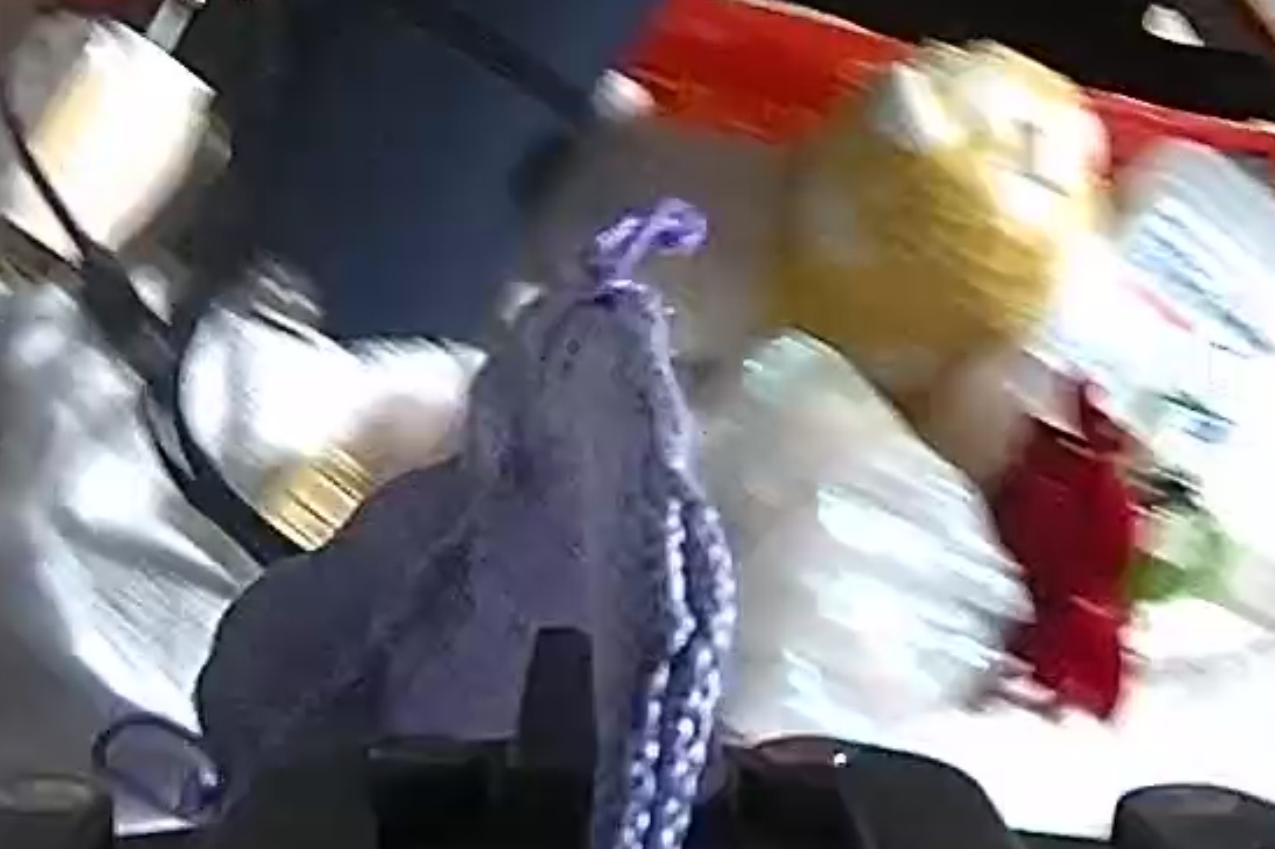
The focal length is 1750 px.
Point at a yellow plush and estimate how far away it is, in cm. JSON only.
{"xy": [949, 187], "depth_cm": 30.8}
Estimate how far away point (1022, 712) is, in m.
0.281
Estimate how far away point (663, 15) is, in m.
0.380
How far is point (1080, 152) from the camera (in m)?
0.319
